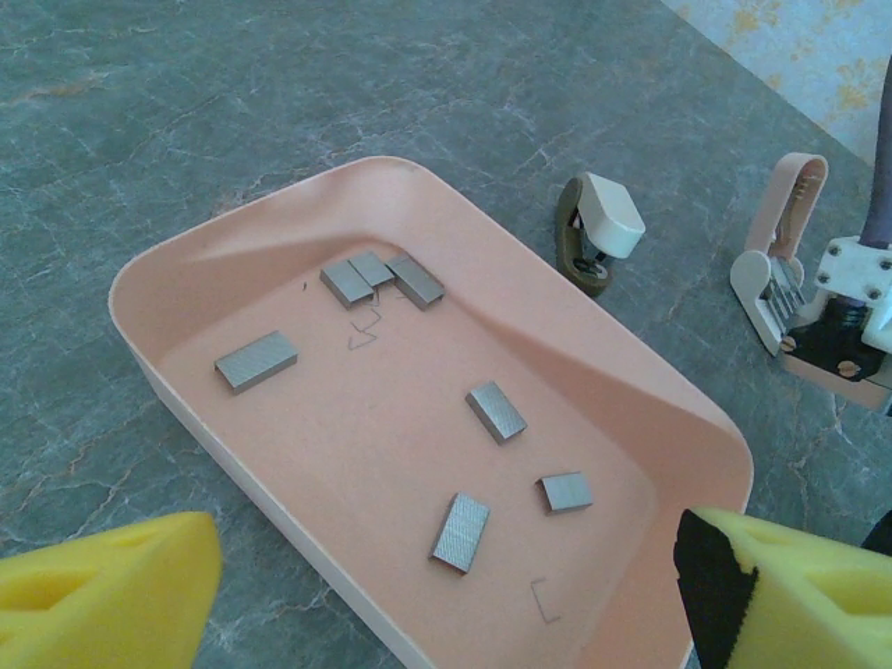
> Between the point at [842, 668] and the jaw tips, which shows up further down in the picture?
the point at [842, 668]
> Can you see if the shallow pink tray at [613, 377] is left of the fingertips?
nope
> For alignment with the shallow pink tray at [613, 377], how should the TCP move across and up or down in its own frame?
right by 2.5 in; down by 1.3 in
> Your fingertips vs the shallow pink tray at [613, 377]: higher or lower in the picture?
lower
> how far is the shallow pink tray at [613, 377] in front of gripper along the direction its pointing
approximately 4.4 in
